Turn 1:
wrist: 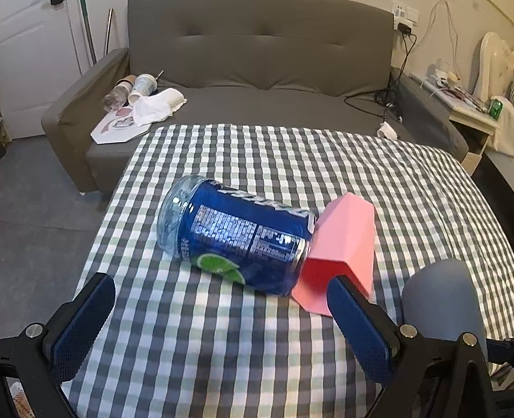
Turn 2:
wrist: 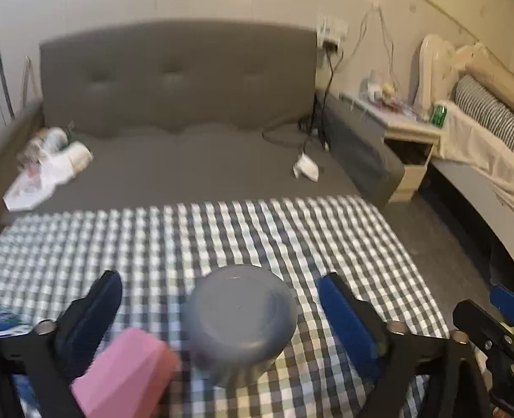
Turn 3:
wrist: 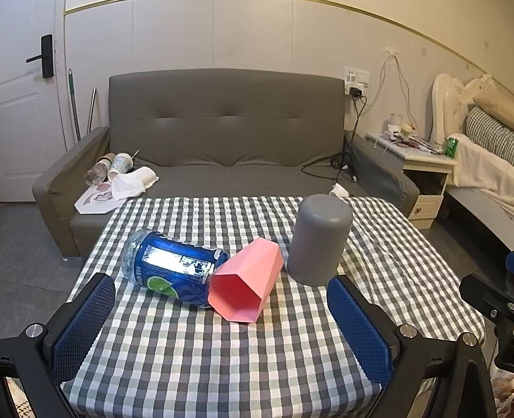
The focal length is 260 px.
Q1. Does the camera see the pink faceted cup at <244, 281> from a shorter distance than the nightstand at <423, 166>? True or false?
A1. True.

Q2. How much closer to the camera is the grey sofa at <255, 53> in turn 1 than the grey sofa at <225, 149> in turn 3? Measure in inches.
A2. 10.3 inches.

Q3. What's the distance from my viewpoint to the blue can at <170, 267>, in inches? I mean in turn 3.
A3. 9.9 inches.

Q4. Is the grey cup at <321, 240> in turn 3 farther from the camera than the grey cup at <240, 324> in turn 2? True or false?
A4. True.

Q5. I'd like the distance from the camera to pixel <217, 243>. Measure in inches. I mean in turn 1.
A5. 6.8 inches.

